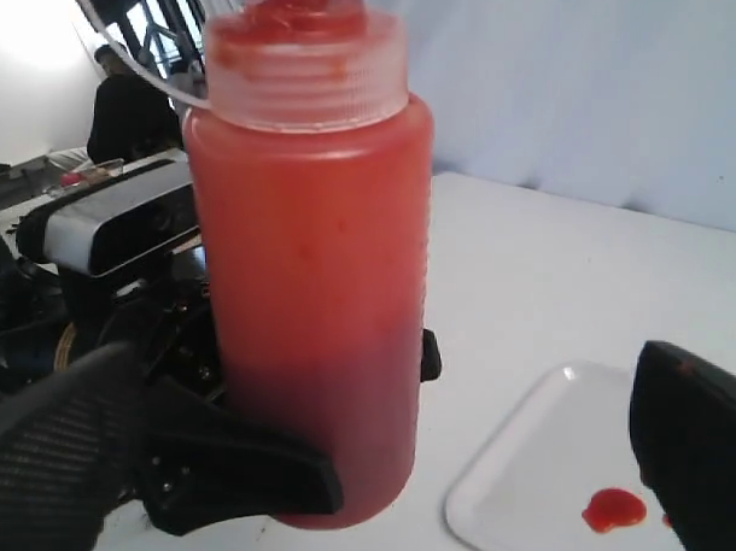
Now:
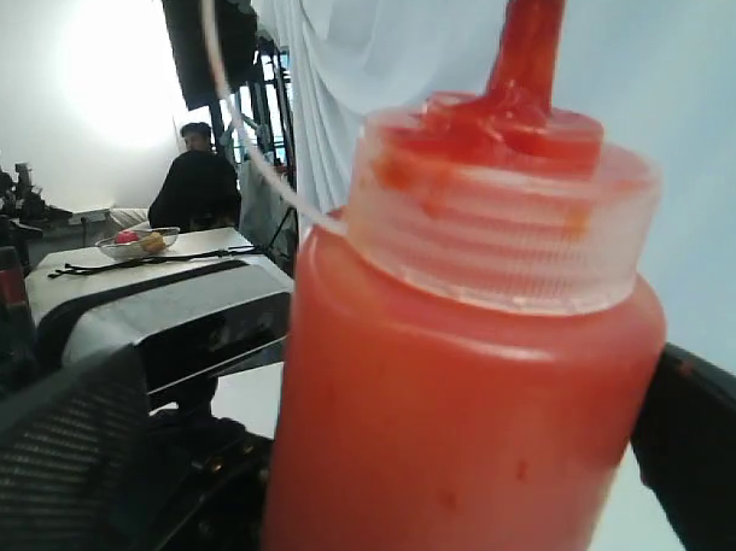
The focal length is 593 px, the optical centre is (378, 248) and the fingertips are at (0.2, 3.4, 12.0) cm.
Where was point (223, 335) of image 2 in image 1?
[166, 217]
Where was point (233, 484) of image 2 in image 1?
[199, 318]
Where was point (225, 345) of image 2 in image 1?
[169, 225]
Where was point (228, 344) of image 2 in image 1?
[171, 223]
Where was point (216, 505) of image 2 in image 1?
[189, 335]
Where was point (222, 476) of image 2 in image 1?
[190, 314]
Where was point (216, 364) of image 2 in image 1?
[167, 240]
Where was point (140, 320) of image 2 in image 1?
[95, 212]
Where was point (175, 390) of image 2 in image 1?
[140, 264]
